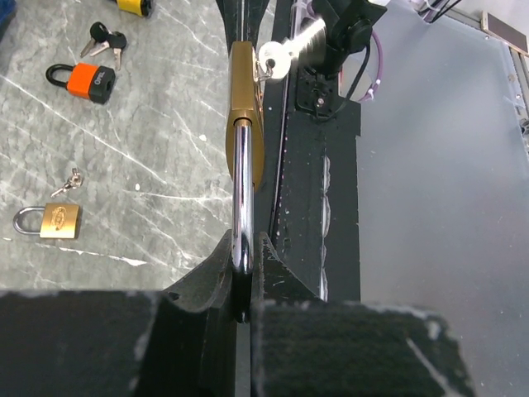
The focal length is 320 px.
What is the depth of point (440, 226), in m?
0.491
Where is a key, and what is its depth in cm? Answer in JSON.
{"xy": [100, 32], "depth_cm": 41.9}
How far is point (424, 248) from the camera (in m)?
0.466
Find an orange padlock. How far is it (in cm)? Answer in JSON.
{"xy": [91, 82], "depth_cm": 38.2}
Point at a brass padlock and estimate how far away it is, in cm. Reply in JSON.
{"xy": [59, 217], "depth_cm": 32.9}
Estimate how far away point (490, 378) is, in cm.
42.2
